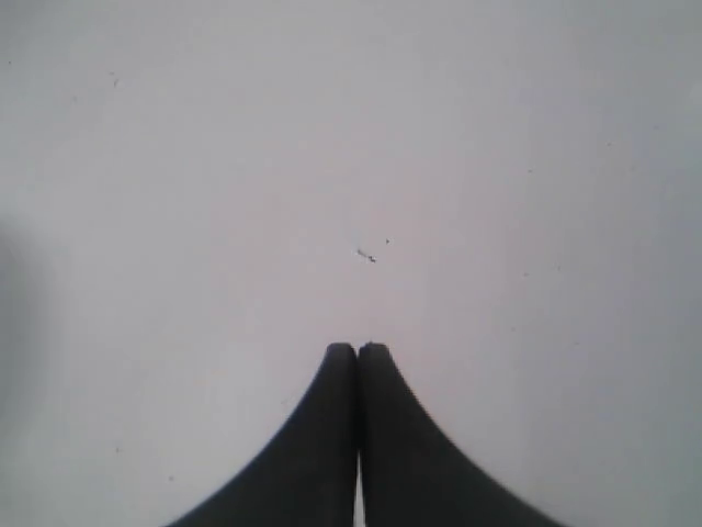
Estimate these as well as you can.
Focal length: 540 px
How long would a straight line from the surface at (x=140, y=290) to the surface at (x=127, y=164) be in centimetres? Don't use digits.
eleven centimetres
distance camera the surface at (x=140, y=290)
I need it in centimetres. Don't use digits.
thirty-five centimetres
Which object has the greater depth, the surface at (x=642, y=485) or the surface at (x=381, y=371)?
the surface at (x=642, y=485)
